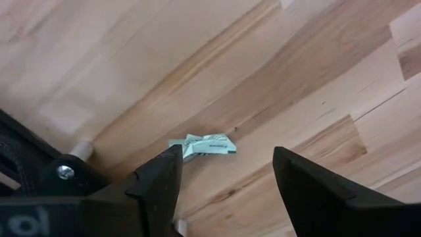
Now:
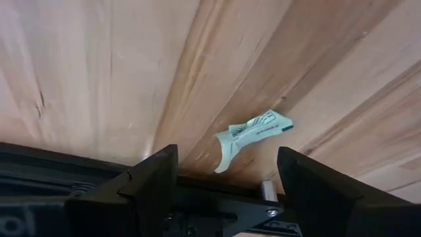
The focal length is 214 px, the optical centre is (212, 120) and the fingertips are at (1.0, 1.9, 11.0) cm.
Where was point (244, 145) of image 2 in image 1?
[197, 152]
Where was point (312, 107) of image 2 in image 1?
[252, 145]
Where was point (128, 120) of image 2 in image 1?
[102, 91]
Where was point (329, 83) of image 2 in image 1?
[267, 130]
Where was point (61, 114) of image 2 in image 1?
[37, 53]
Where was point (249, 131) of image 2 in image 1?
[205, 141]
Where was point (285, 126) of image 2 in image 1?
[230, 149]
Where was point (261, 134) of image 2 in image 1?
[212, 148]
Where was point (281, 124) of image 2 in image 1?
[229, 147]
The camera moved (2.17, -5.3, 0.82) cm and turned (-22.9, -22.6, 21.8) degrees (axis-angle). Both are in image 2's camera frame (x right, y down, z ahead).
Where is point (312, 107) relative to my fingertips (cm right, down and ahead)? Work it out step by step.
Match in image 1: (252, 145)
Lens distortion: small
Without the rotation = (252, 145) rotated by (22.9, 22.6, -21.8) degrees = (346, 15)
Shift in y = 15 − 107 = -92 px
Pixels from centre = 15 − 120 = -105 px
Depth = (focal length × move down − pixels from centre × move ahead) / shift = (214 × (-5.3) − (-105) × 0.82) / (-92) = (-1134.2 − (-86.1)) / (-92) = -1048.1 / (-92) = 11.4 cm
Right of the camera = (x − centre x) × depth / focal length = (312 − 212) × 11.4 / 214 = 5.3 cm
Down from the camera = (y − centre y) × depth / focal length = (107 − 120) × 11.4 / 214 = -0.7 cm
Offset = (right, down, depth) − fingertips = (5.3, -0.7, 11.4) − (1.0, 1.9, 11.0) = (4.3, -2.6, 0.4) cm
Between the fingers? no
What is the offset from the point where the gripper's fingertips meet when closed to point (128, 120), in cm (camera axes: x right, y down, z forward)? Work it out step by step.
Match in image 1: (102, 91)
Lens distortion: small
Without the rotation = (102, 91) rotated by (22.9, 22.6, -21.8) degrees = (169, 34)
Shift in y = 34 − 120 = -86 px
Pixels from centre = 34 − 120 = -86 px
Depth = (focal length × move down − pixels from centre × move ahead) / shift = (214 × (-5.3) − (-86) × 0.82) / (-86) = (-1134.2 − (-70.52)) / (-86) = -1063.68 / (-86) = 12.4 cm
Right of the camera = (x − centre x) × depth / focal length = (128 − 212) × 12.4 / 214 = -4.9 cm
Down from the camera = (y − centre y) × depth / focal length = (120 − 120) × 12.4 / 214 = 0.0 cm
Offset = (right, down, depth) − fingertips = (-4.9, 0.0, 12.4) − (1.0, 1.9, 11.0) = (-5.9, -1.9, 1.4) cm
Between the fingers? no
